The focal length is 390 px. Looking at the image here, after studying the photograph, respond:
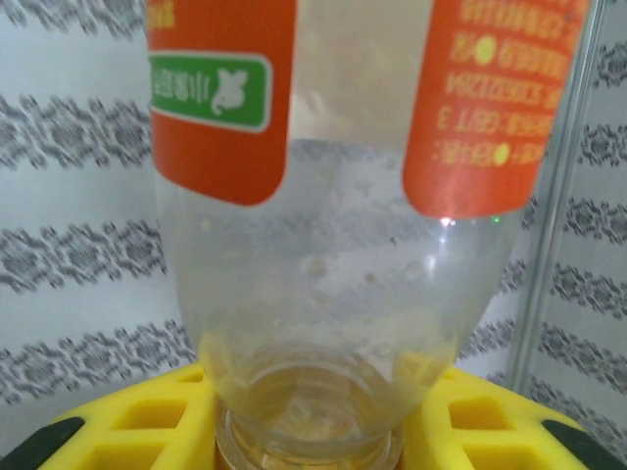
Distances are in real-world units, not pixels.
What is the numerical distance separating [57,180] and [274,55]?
449 millimetres

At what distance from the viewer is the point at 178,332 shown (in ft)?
1.679

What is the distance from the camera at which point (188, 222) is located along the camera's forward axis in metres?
0.060

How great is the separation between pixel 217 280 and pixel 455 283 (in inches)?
1.43

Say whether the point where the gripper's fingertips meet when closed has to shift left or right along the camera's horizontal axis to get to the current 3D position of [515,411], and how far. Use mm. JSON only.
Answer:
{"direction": "right", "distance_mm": 35}

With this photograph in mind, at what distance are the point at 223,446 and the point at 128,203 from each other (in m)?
0.439

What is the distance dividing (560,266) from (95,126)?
33.09 inches

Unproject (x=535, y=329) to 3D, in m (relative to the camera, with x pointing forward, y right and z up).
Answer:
(0.822, 0.492, -0.197)

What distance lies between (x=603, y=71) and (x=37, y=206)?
88.6 centimetres

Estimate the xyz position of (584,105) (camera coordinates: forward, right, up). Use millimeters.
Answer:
(698, 508, 244)

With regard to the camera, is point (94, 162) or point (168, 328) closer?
point (94, 162)

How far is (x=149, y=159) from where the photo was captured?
1.455 feet

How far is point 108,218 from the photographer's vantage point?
1.443 ft

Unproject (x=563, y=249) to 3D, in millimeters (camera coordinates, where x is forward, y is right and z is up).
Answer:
(761, 512, -22)

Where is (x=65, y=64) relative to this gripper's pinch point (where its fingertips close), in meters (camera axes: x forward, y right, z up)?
(0.293, -0.247, 0.211)

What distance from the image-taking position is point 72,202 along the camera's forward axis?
42.0 cm

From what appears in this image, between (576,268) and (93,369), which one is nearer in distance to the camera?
(93,369)

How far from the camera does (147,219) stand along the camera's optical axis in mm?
459

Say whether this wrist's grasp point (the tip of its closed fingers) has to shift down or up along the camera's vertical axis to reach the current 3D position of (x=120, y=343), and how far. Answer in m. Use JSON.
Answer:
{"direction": "down", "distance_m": 0.098}

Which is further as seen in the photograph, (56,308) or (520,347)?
(520,347)

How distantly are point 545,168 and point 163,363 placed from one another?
762 millimetres

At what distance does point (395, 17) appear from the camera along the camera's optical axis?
45 mm

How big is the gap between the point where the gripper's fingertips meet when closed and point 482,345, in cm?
83.3

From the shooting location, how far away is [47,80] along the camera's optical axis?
1.259 ft

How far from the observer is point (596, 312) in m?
0.721

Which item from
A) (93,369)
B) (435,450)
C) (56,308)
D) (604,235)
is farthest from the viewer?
(604,235)

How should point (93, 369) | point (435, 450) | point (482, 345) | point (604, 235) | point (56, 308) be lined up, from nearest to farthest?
point (435, 450) < point (56, 308) < point (93, 369) < point (604, 235) < point (482, 345)
